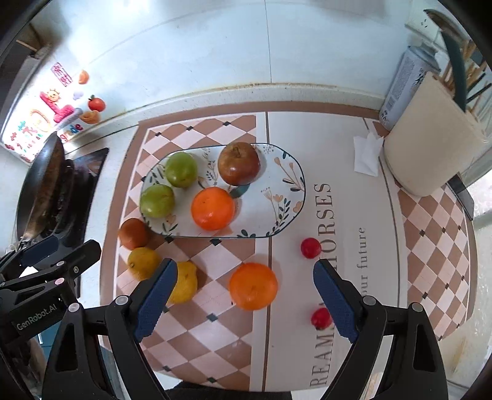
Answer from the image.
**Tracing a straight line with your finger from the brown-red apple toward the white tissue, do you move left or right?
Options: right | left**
right

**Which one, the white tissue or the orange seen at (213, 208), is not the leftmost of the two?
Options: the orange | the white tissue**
the white tissue

